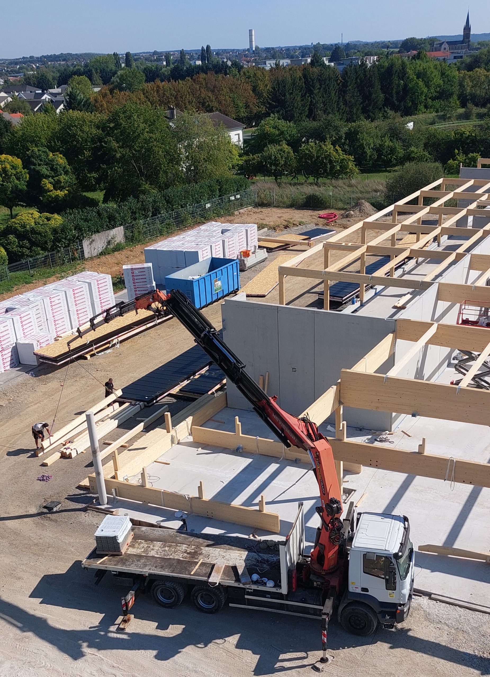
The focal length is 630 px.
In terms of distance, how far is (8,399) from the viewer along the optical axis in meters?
23.0

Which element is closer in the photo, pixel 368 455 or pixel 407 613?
pixel 407 613

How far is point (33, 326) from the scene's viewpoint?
2639 centimetres

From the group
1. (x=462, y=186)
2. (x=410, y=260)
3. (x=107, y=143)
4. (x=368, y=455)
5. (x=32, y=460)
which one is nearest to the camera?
(x=368, y=455)

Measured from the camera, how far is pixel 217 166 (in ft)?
181

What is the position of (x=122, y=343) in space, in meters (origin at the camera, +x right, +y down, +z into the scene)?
(-5.35, 0.21, 27.36)

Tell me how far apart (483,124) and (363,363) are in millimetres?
63797

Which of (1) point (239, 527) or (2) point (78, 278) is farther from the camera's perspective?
(2) point (78, 278)

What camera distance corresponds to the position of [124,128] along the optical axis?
164ft

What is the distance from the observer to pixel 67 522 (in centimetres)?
1589

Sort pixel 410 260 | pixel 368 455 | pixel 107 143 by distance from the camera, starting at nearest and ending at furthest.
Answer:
pixel 368 455 < pixel 410 260 < pixel 107 143

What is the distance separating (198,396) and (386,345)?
717cm

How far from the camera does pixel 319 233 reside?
43094 millimetres

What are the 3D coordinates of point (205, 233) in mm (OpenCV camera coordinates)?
(-2385, -6346, 37969)

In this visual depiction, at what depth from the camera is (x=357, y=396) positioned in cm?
1538

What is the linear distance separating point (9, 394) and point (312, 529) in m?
13.7

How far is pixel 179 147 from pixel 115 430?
39538 millimetres

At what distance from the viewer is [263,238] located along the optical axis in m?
42.2

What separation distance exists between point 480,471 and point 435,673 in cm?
394

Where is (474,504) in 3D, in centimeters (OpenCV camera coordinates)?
(558, 404, 1525)

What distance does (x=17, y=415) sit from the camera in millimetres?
21766

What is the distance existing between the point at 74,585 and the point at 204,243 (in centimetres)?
2378

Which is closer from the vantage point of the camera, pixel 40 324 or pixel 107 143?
pixel 40 324
